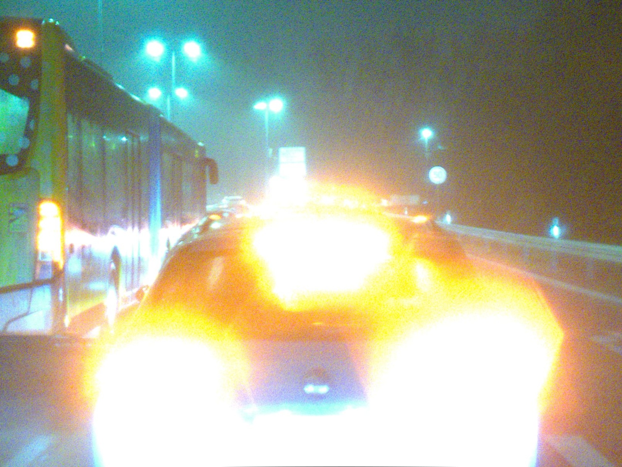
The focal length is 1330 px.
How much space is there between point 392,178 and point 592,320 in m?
13.8

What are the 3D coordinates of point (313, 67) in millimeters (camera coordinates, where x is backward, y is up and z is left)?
(-4707, 583, -8)

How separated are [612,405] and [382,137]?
6165mm

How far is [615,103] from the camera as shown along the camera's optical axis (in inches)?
1497

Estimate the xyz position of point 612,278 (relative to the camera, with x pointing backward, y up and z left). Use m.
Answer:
(-27.68, -0.93, -6.29)

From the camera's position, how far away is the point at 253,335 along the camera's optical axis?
4763 mm

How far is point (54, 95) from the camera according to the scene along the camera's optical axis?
35.6 ft

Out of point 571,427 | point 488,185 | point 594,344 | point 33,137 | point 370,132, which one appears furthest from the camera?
point 488,185

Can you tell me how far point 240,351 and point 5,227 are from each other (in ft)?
21.2

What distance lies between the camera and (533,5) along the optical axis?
5118cm

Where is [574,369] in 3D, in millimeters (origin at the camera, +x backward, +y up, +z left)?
(-12651, -1290, -2513)

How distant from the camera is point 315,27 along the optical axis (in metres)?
4.79

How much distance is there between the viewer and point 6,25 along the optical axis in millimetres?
10845

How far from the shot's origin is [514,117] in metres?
72.8

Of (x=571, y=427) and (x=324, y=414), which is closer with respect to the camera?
(x=324, y=414)

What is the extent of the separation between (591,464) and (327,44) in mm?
4034

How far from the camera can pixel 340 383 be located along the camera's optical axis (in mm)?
4704

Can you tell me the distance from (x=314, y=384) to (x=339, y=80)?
1.06 meters

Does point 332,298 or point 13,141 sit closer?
point 332,298

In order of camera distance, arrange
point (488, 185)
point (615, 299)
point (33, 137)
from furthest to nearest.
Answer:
1. point (488, 185)
2. point (615, 299)
3. point (33, 137)

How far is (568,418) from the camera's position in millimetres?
9710

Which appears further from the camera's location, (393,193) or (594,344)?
(594,344)

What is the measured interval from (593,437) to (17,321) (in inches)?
188
